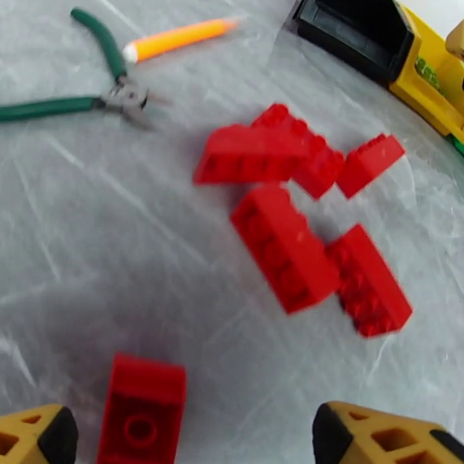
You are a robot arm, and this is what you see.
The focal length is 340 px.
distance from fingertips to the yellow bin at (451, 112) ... 395 mm
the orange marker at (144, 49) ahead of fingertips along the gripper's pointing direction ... 194 mm
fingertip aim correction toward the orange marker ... left: 39 mm, up: 118 mm
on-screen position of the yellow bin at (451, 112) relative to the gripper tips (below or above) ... above
